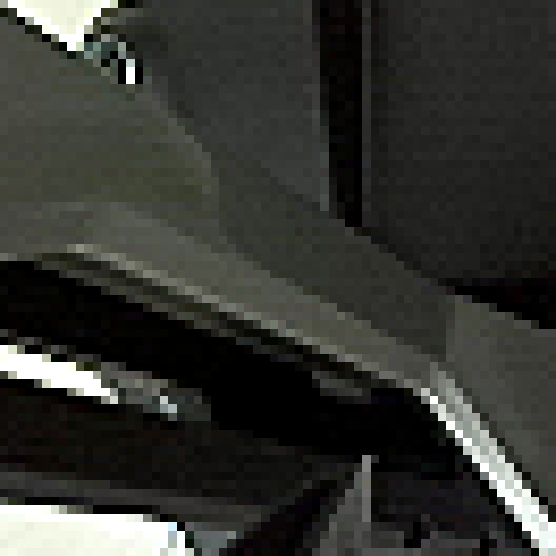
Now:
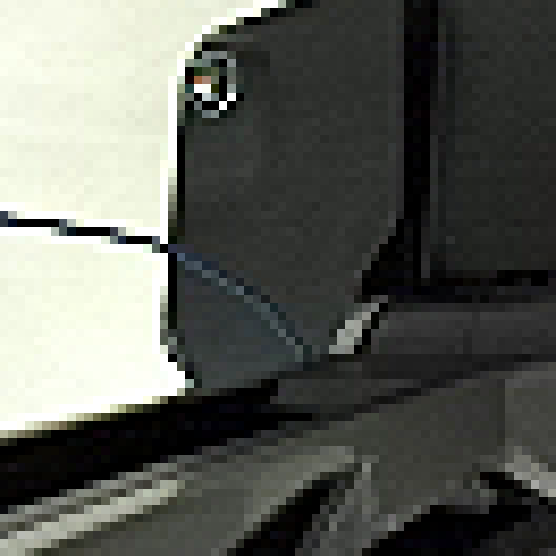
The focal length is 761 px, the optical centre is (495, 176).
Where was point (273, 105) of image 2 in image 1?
[178, 97]
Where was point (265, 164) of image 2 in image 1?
hidden
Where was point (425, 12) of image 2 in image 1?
out of view
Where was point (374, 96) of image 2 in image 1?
[289, 85]
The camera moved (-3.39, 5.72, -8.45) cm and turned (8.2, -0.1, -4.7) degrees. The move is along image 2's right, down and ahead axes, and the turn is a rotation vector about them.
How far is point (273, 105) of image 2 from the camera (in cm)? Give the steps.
Match in image 1: (178, 97)
Lens distortion: small
Corrected for the turn = (178, 97) rotated by (-8.2, 0.1, 4.7) degrees = (185, 181)
Parallax in x = 185 - 273 = -88 px
Pixels from centre = 185 - 495 = -310 px
Depth = (focal length × move right - pixels from centre × move ahead) / parallax = (761 × (-3.39) - (-310) × (-8.45)) / (-88) = (-2579.79 - 2619.5) / (-88) = -5199.29 / (-88) = 59.1 cm
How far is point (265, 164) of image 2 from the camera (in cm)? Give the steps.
Match in image 1: hidden, so can't triangulate
Depth by eye ≈ 57.7 cm
